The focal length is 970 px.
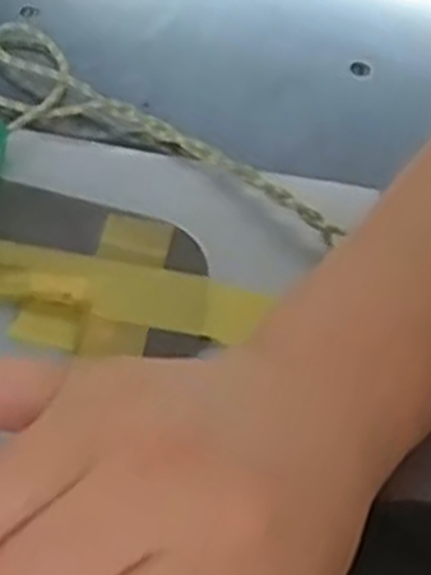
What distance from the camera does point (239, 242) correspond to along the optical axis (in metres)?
0.360

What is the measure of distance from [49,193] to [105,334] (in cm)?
6.6

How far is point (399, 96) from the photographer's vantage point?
16.90 inches

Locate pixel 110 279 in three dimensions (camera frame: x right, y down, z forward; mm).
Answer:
(-37, -3, 342)

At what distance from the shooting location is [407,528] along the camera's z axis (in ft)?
0.959

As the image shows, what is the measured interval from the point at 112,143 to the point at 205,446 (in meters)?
0.217

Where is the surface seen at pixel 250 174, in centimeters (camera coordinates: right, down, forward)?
(1.3, -4.4, 37.3)

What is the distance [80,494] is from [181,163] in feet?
0.693

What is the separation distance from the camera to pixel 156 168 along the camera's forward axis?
0.377m

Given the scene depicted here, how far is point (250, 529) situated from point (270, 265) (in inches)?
6.98

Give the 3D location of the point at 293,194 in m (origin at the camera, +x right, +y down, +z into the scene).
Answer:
(0.030, -0.035, 0.365)

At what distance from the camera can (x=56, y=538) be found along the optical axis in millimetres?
183

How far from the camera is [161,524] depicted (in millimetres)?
185

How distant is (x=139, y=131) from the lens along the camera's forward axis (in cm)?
38.9

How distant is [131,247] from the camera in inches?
13.87

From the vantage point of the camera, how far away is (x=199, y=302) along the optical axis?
1.124 feet

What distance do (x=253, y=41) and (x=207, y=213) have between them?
0.363ft
